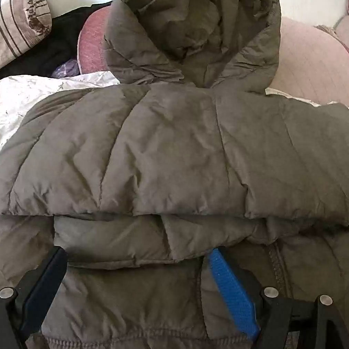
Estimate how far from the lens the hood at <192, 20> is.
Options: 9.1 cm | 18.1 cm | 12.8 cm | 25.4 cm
25.4 cm
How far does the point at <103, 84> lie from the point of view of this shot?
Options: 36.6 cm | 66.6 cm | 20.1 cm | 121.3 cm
36.6 cm
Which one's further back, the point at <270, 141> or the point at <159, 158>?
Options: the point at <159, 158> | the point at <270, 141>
the point at <270, 141>
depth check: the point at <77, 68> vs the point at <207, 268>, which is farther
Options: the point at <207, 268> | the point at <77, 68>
the point at <77, 68>
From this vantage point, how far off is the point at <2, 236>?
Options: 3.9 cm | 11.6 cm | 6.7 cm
11.6 cm
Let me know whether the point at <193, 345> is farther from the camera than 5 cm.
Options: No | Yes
Yes
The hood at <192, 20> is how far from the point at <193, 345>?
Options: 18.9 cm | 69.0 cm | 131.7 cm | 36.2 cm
36.2 cm
